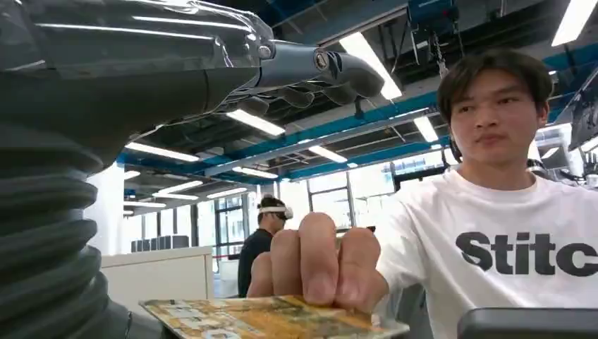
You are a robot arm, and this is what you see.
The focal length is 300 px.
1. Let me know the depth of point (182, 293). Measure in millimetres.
498 millimetres.
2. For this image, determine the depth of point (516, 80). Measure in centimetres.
49.5 centimetres.
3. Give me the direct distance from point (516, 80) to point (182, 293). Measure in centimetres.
65.3 centimetres.
